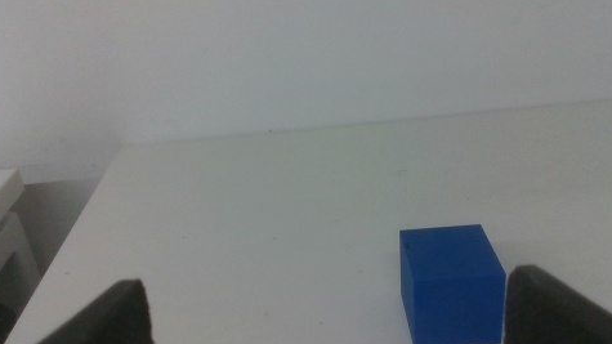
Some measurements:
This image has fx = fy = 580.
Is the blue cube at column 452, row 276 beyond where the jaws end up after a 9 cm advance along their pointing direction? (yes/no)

Yes

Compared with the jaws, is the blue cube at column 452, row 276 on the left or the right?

Right

